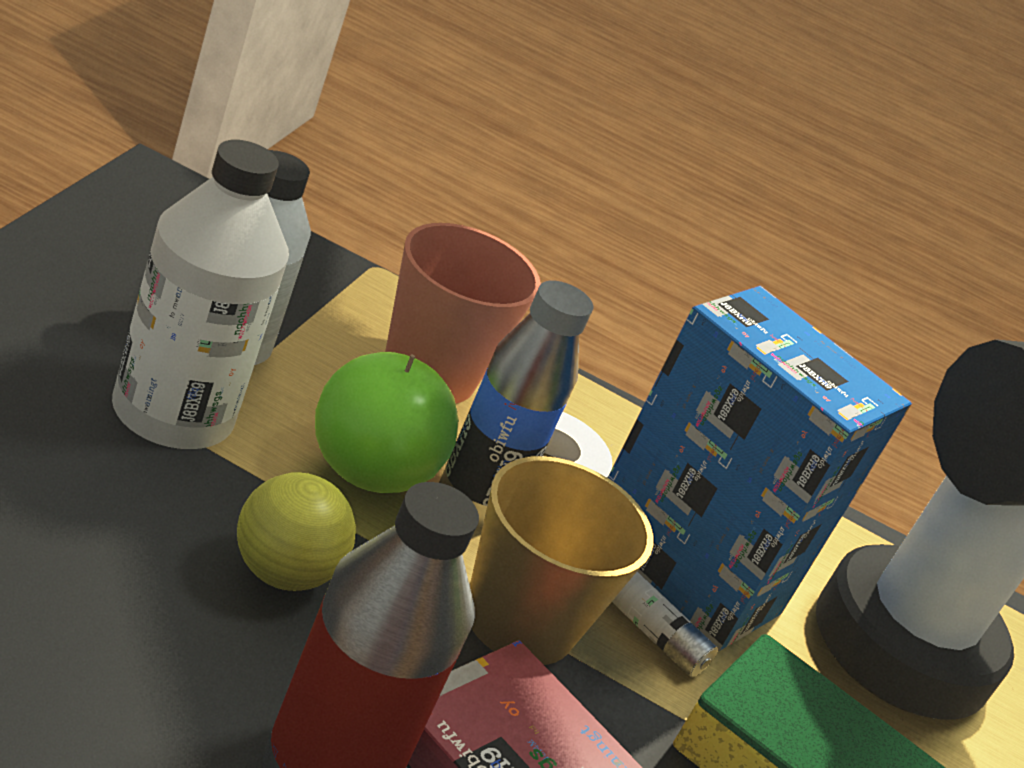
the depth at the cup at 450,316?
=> Around 90.0cm.
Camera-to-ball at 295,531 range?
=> I'd say 74.4cm.
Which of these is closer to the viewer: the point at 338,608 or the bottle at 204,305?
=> It looks like the point at 338,608 is nearer.
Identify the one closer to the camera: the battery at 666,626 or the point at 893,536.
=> The battery at 666,626 is nearer.
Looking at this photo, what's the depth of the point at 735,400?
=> Around 81.2cm.
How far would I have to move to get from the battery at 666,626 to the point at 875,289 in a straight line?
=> Just about 207.9cm.
